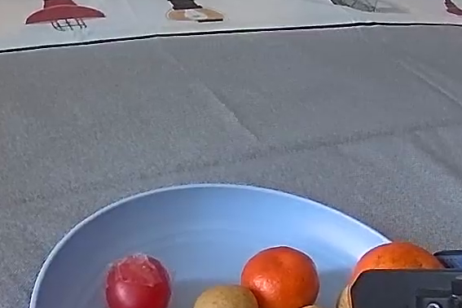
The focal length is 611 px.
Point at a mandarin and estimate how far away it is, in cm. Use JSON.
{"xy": [281, 283], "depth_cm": 27.8}
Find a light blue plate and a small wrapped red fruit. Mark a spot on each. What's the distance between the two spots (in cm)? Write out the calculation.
Light blue plate: pixel (203, 220), depth ≈ 33.1 cm
Small wrapped red fruit: pixel (137, 289), depth ≈ 26.8 cm
Difference in the image plane ≈ 4.3 cm
Depth difference = 33.1 − 26.8 = 6.3 cm
Distance = √(difference in the image plane² + depth difference²) = √(4.3² + 6.3²) = 7.6 cm
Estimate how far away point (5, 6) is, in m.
0.557
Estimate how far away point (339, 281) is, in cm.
31.0
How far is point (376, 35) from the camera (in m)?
0.669
